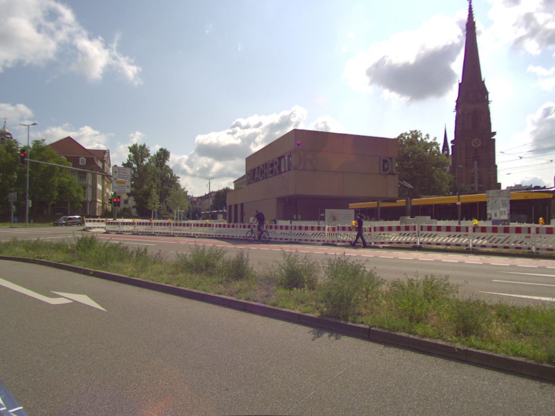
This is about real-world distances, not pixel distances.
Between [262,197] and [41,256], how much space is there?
70.8ft

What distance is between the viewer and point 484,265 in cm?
1065

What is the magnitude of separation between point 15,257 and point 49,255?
4.32 ft

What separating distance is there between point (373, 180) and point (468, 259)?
51.4ft

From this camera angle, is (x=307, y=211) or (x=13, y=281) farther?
(x=307, y=211)

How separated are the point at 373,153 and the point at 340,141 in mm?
3010

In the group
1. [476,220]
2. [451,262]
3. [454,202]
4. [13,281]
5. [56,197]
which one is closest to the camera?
[13,281]

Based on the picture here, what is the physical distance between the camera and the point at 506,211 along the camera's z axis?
61.7ft

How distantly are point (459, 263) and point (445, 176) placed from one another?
68197mm

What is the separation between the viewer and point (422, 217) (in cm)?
2521

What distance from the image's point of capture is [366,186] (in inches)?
1061

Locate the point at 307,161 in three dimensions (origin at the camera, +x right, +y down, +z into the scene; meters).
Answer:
(2.20, -3.31, 25.27)

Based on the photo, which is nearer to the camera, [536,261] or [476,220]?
[536,261]

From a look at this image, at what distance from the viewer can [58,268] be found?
372 inches

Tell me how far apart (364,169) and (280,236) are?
8.27 meters

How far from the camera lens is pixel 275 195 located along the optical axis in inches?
1113

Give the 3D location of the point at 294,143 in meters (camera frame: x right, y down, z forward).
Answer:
(1.23, -4.53, 24.96)

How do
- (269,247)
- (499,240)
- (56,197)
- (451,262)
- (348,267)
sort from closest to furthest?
(348,267) < (451,262) < (269,247) < (499,240) < (56,197)

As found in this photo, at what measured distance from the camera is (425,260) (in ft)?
39.9

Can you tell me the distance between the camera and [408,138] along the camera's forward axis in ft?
255

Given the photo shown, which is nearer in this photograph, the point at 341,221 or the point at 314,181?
the point at 314,181

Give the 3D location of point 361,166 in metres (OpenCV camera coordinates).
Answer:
(6.46, -3.13, 26.89)

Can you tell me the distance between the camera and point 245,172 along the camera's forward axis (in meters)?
36.8
